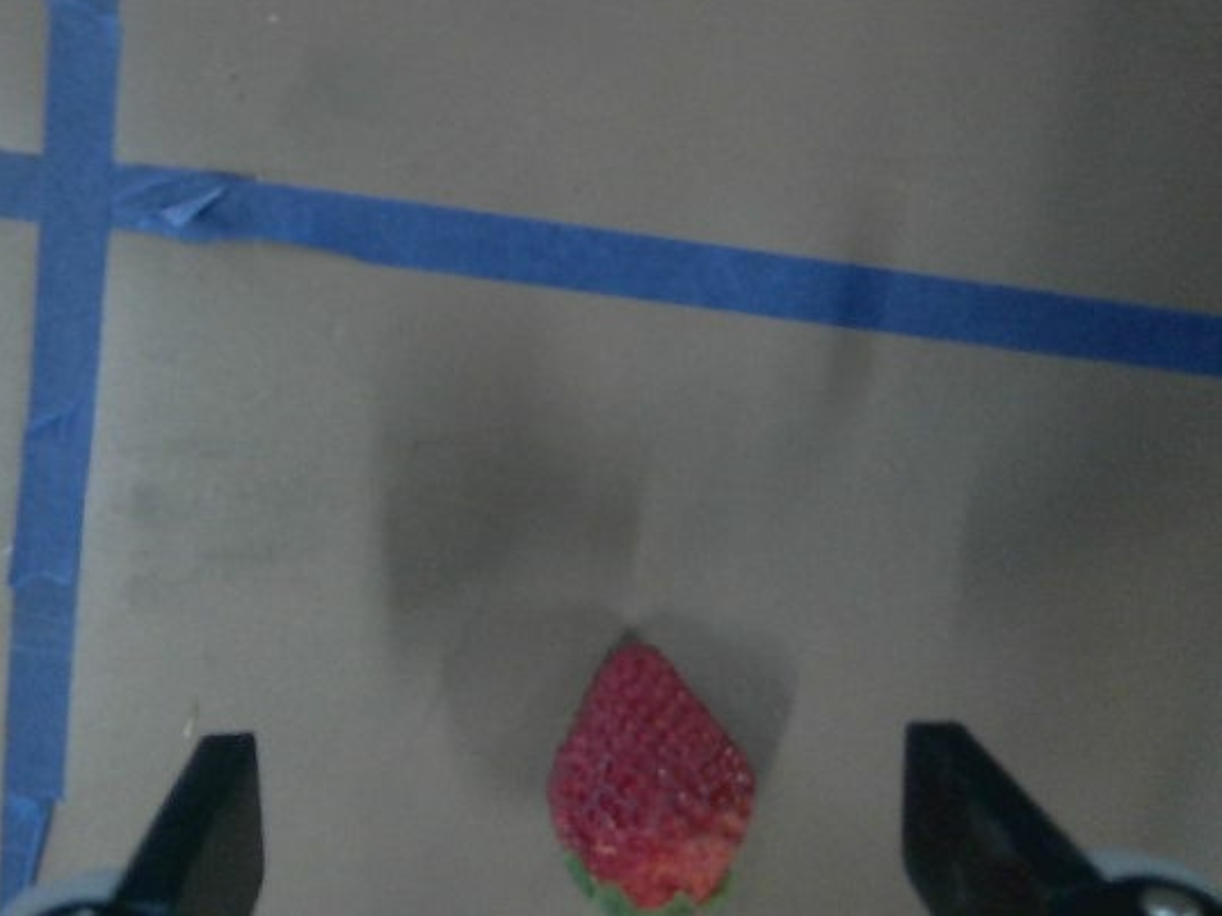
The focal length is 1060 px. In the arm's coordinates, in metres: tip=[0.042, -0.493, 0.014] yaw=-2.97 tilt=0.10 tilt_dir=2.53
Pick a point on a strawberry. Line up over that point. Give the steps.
Strawberry: at (652, 789)
Going straight down, the gripper lands at: (571, 738)
Error right in the picture ≈ 0.011 m
Error up in the picture ≈ -0.003 m
Picture right, in the arm's axes = (cos(yaw), sin(yaw)) = (cos(-2.97), sin(-2.97)) = (-0.985, -0.171)
Picture up, in the arm's axes = (-sin(yaw), cos(yaw)) = (0.171, -0.985)
Move = error right · picture right + error up · picture up = 0.011 · (-0.985, -0.171) + (-0.003) · (0.171, -0.985) = (-0.011, 0.001) m
Target = tip + move = (0.042, -0.493) + (-0.011, 0.001) = (0.031, -0.492) m
Length of the move = √((-0.011)² + 0.001²) = 0.011 m
Lined up before moving (within 0.02 m)? 0.011 < 0.02, so yes
